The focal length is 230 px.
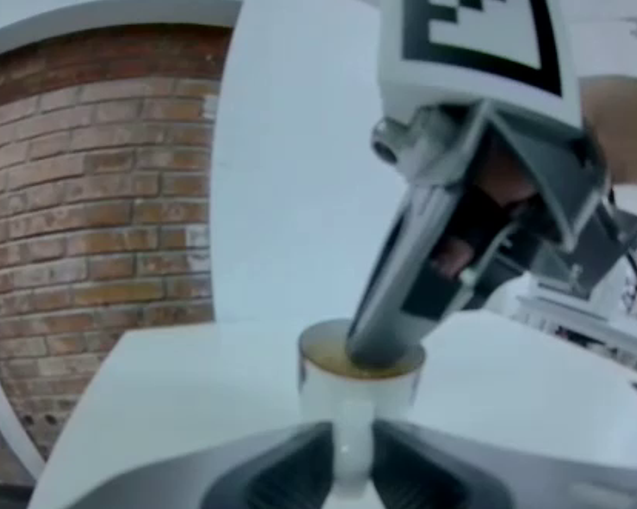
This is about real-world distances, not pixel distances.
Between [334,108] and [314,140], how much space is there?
0.257 ft

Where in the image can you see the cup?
(354,394)

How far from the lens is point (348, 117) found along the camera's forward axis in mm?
424

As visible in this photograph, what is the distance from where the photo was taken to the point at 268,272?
40.2 cm

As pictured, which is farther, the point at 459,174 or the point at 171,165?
the point at 171,165

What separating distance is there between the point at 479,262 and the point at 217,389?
24.9 centimetres

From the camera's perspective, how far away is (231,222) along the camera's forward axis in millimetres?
373

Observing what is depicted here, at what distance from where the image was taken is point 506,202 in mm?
69

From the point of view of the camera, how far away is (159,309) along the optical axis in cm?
49.7

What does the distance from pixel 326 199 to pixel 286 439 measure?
0.39 metres

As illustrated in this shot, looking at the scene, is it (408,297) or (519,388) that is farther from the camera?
(519,388)

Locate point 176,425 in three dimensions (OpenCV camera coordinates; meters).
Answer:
(-0.128, 0.137, 0.150)

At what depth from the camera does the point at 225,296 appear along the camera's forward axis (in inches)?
14.90

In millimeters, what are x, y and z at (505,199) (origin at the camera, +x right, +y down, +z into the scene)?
(65, -23, 69)

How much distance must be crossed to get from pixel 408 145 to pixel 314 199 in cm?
32.6

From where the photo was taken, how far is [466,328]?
1.328ft

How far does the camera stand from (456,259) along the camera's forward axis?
0.08 metres

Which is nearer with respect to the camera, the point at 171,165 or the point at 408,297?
the point at 408,297
